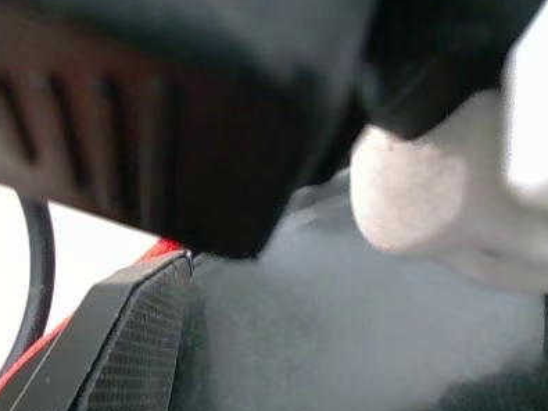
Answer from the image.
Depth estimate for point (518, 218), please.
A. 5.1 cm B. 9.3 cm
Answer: A
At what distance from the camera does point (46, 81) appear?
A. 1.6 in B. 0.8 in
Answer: A
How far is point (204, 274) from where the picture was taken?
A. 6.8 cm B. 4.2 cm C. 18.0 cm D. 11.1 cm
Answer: D
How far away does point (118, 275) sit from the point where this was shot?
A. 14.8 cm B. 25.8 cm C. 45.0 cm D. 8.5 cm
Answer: D
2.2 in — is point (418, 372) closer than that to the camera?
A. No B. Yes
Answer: A
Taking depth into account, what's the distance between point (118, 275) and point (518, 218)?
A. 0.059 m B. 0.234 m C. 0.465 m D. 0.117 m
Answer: A
